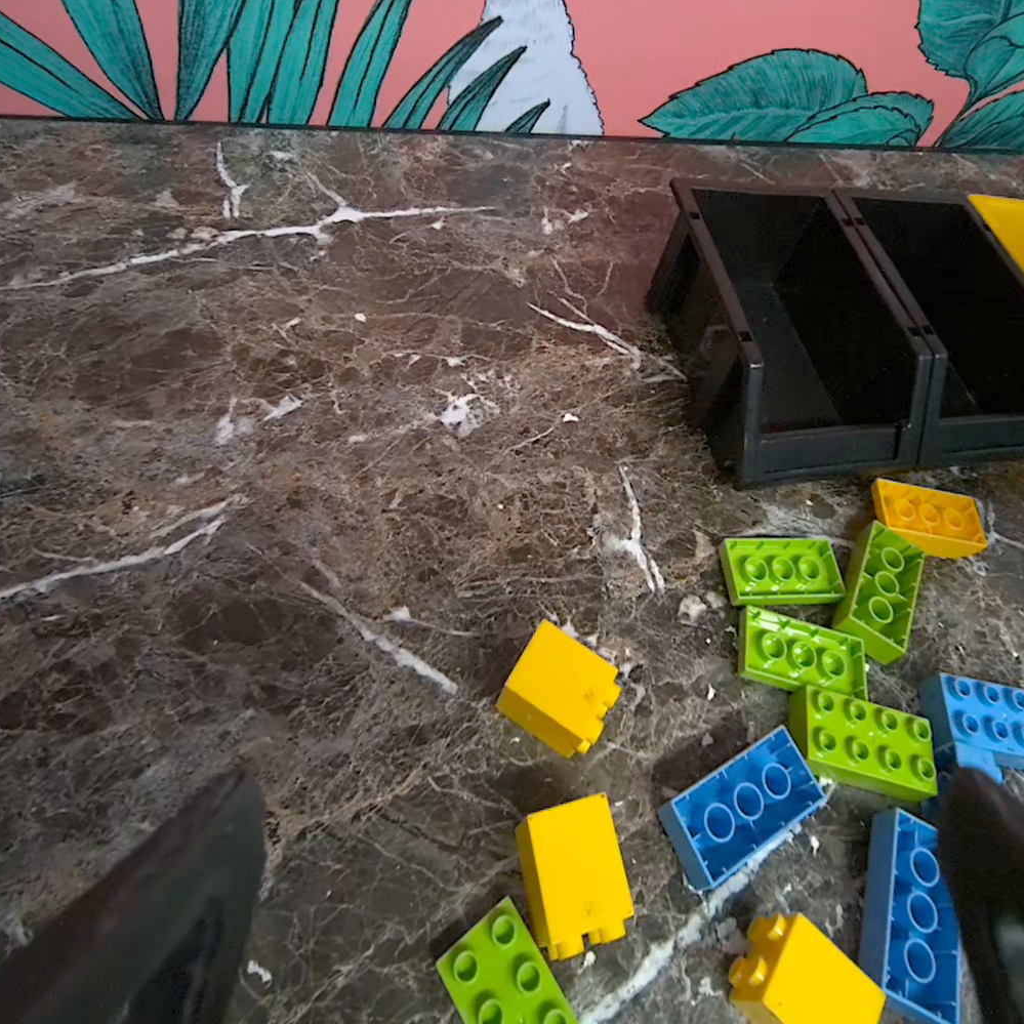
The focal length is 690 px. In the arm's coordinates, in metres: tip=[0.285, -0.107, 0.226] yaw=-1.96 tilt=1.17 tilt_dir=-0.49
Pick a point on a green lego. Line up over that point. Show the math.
Green lego: at (515, 1008)
Spot straight below the gripper: (448, 942)
Gap right in the image ~ 0.025 m
Gap up in the image ~ -0.018 m
Image right, in the arm's axes = (cos(yaw), sin(yaw)) = (cos(-1.96), sin(-1.96)) = (-0.379, -0.925)
Image up, in the arm's axes = (-sin(yaw), cos(yaw)) = (0.925, -0.379)
Move = gap right * image right + gap up * image up = 0.025 * (-0.379, -0.925) + (-0.018) * (0.925, -0.379) = (-0.026, -0.016) m
Goal = tip + move = (0.285, -0.107) + (-0.026, -0.016) = (0.259, -0.123) m
Length of the move = sqrt((-0.026)**2 + (-0.016)**2) = 0.031 m
Lined up before moving (within 0.02 m)? 0.031 >= 0.02, so no
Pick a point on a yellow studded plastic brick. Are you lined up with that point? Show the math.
Yellow studded plastic brick: at (563, 692)
Spot straight below the gripper: (448, 942)
Gap right in the image ~ 0.034 m
Gap up in the image ~ 0.078 m
Image right, in the arm's axes = (cos(yaw), sin(yaw)) = (cos(-1.96), sin(-1.96)) = (-0.379, -0.925)
Image up, in the arm's axes = (-sin(yaw), cos(yaw)) = (0.925, -0.379)
Move = gap right * image right + gap up * image up = 0.034 * (-0.379, -0.925) + 0.078 * (0.925, -0.379) = (0.059, -0.061) m
Goal = tip + move = (0.285, -0.107) + (0.059, -0.061) = (0.344, -0.168) m
Length of the move = sqrt(0.059**2 + (-0.061)**2) = 0.085 m
Lined up (within 0.02 m)? 0.085 >= 0.02, so no
